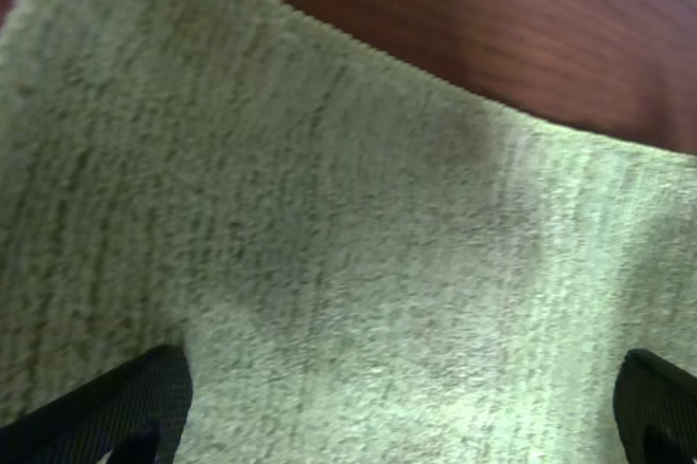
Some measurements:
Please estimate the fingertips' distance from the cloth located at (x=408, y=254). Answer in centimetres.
4.2

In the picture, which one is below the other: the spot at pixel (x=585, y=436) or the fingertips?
the spot at pixel (x=585, y=436)

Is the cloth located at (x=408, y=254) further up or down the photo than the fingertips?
up

